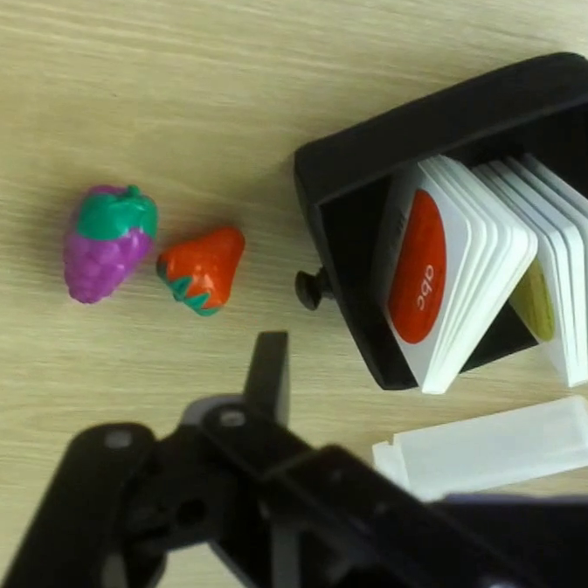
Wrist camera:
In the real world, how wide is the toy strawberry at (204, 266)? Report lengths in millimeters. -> 42 mm
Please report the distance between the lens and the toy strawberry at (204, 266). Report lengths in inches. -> 13.6 in
